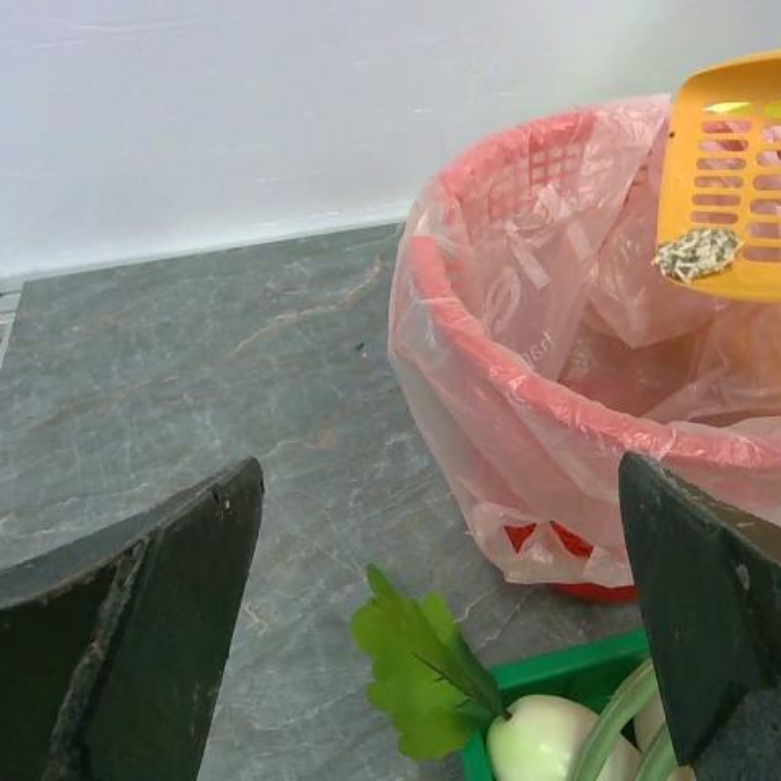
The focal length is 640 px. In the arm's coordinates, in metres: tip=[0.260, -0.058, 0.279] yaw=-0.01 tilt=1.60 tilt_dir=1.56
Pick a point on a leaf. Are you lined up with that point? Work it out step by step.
Leaf: pixel (422, 667)
Going straight down, the gripper lands at: (452, 707)
Error right in the picture ≈ -0.013 m
Error up in the picture ≈ 0.011 m
Picture right, in the arm's axes = (cos(yaw), sin(yaw)) = (cos(-0.01), sin(-0.01)) = (1.000, -0.010)
Picture up, in the arm's axes = (-sin(yaw), cos(yaw)) = (0.010, 1.000)
Move = error right · picture right + error up · picture up = -0.013 · (1.000, -0.010) + 0.011 · (0.010, 1.000) = (-0.013, 0.011) m
Goal = tip + move = (0.260, -0.058) + (-0.013, 0.011) = (0.247, -0.047) m
Length of the move = √((-0.013)² + 0.011²) = 0.017 m
Lined up (within 0.02 m)? 0.017 < 0.02, so yes
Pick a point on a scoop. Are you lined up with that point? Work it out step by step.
Scoop: pixel (780, 280)
Going straight down, the gripper lands at: (452, 707)
Error right in the picture ≈ 0.151 m
Error up in the picture ≈ 0.143 m
Picture right, in the arm's axes = (cos(yaw), sin(yaw)) = (cos(-0.01), sin(-0.01)) = (1.000, -0.010)
Picture up, in the arm's axes = (-sin(yaw), cos(yaw)) = (0.010, 1.000)
Move = error right · picture right + error up · picture up = 0.151 · (1.000, -0.010) + 0.143 · (0.010, 1.000) = (0.152, 0.141) m
Goal = tip + move = (0.260, -0.058) + (0.152, 0.141) = (0.412, 0.083) m
Length of the move = √(0.152² + 0.141²) = 0.207 m
Lined up (within 0.02 m)? 0.207 ≥ 0.02, so no
